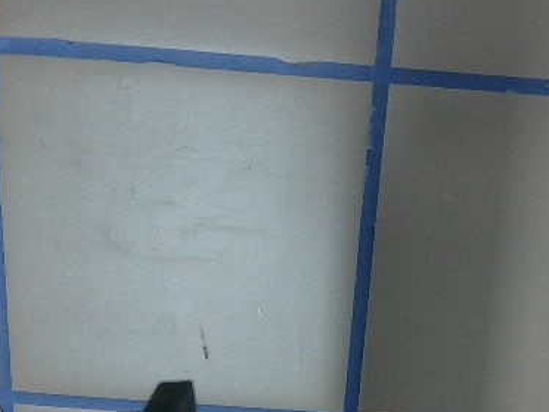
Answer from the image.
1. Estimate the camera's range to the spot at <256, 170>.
It's 445 mm away.
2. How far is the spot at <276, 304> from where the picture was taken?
Close to 465 mm.
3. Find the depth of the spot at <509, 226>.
The spot at <509, 226> sits about 434 mm away.
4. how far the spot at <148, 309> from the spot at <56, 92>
I get 151 mm.
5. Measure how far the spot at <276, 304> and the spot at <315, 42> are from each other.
I'd say 173 mm.
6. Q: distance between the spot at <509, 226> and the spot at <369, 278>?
98 mm or so.
